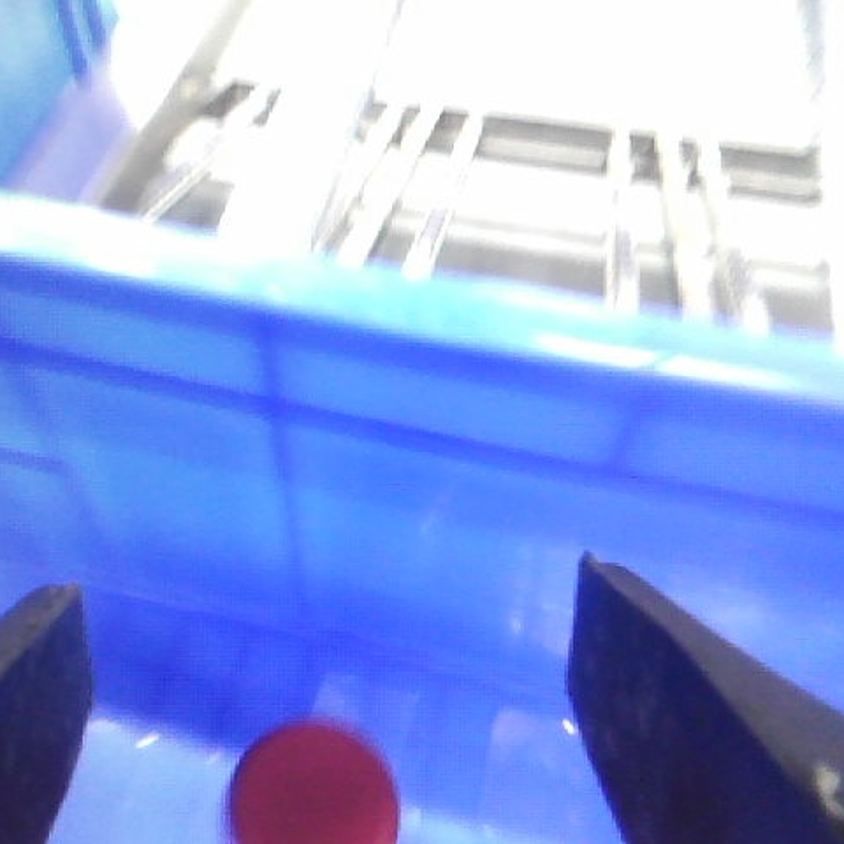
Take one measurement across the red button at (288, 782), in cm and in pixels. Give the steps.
Physical size: about 3.5 cm
Edges: (232, 782), (391, 782)
Size in the image = 391 - 232 = 159 px
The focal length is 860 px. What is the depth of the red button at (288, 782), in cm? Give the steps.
Depth = focal length * physical size / size in the image = 860 * 3.5 / 159 = 18.9 cm
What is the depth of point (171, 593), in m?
0.287
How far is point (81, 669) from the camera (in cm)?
11.2
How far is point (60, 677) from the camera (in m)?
0.104
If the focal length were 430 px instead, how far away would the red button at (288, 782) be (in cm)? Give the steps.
Depth = focal length * physical size / size in the image = 430 * 3.5 / 159 = 9.5 cm
